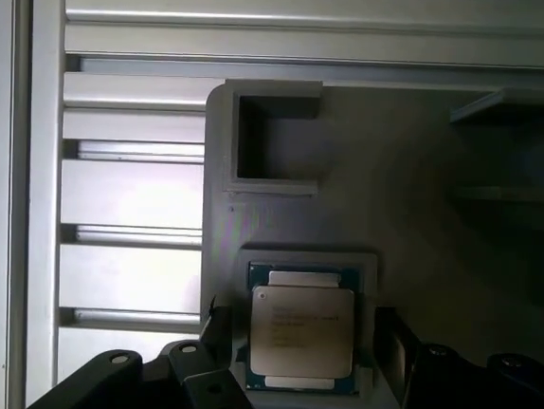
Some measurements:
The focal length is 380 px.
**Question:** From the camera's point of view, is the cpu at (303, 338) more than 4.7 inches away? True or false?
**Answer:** true

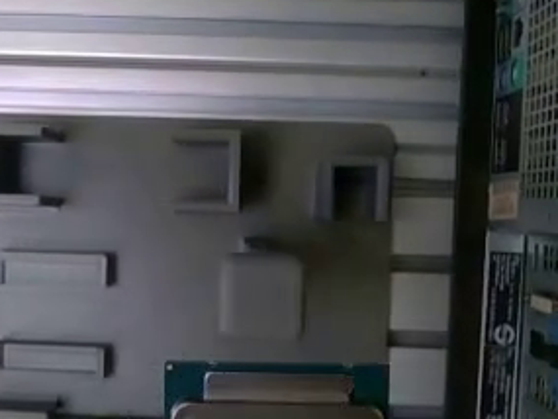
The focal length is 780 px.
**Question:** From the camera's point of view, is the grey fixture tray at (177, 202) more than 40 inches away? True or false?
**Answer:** false

